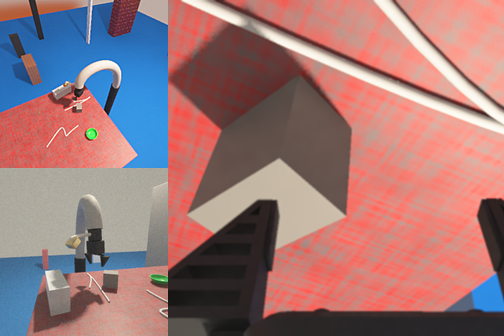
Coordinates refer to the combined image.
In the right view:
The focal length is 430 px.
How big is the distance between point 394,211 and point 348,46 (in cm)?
12.3

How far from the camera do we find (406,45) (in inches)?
8.12

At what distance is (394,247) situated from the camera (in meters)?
0.316

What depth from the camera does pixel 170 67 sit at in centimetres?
22.3

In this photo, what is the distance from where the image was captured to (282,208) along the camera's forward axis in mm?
196

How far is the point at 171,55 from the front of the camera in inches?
8.59

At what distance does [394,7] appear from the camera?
18.9 cm

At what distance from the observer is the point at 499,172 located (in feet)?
0.848

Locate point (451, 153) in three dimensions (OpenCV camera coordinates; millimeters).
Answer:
(66, -8, 251)

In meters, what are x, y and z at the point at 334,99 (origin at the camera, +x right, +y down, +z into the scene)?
(-0.001, -0.036, 0.230)

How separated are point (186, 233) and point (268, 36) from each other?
182 millimetres

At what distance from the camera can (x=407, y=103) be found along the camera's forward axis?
0.229 meters
